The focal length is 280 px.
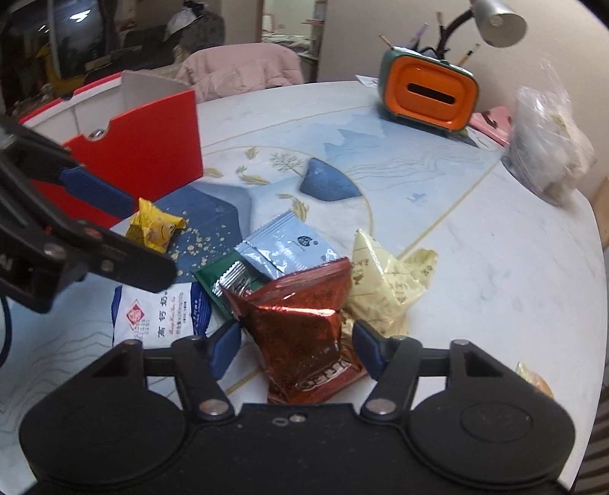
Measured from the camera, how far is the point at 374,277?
0.176 metres

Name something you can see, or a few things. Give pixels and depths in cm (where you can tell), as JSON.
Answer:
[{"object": "white-and-blue packet", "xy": [160, 316], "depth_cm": 17.5}, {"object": "red box", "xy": [152, 152], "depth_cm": 23.8}, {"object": "desk lamp", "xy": [499, 23]}, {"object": "yellow snack", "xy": [152, 228], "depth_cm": 20.6}, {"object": "red foil bag", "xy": [300, 331], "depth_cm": 12.3}]

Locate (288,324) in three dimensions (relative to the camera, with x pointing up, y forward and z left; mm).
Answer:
(-29, 124, 5)

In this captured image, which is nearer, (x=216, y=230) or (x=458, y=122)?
(x=216, y=230)

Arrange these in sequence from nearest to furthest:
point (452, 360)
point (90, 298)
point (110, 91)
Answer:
point (452, 360), point (90, 298), point (110, 91)

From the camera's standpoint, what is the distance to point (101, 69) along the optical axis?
4.732 ft

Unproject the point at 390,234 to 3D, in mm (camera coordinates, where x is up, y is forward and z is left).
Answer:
(25, 273, -91)

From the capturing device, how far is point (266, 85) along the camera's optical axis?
923 millimetres

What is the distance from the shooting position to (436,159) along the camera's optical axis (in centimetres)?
40.5

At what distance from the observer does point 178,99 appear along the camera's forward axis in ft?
0.735

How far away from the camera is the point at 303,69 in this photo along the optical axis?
263.5 centimetres

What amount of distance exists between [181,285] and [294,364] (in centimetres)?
11.5

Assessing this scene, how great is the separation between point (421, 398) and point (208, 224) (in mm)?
234

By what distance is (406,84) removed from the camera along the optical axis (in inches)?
16.61

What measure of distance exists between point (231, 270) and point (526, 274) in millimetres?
323

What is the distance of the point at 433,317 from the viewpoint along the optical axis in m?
0.213

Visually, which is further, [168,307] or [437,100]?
[437,100]
